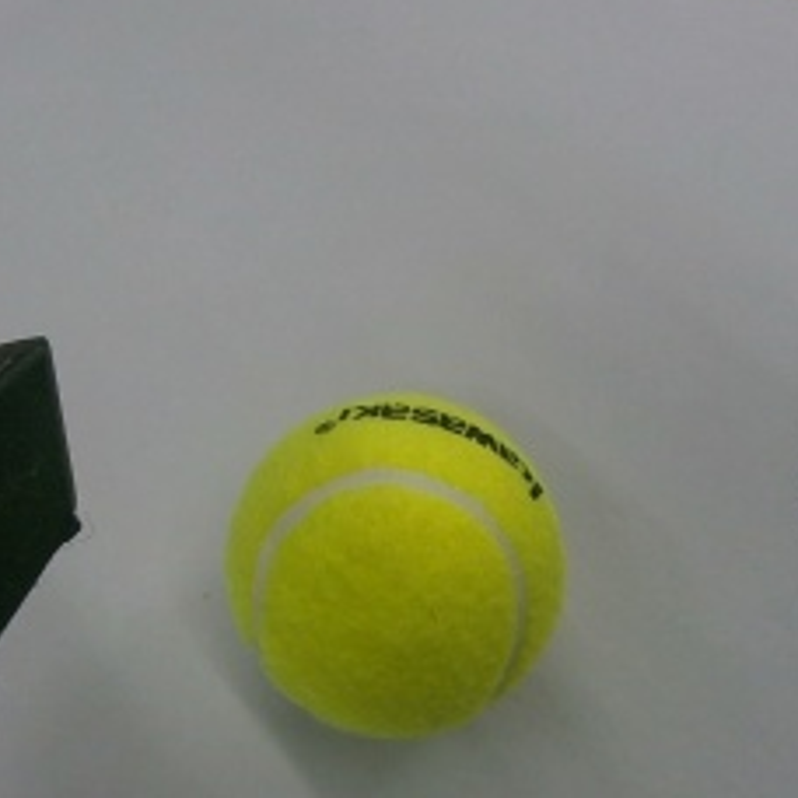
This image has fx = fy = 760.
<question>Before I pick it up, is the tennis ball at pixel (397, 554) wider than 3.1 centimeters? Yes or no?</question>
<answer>yes</answer>
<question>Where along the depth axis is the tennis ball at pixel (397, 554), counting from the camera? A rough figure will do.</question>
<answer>13 centimeters</answer>
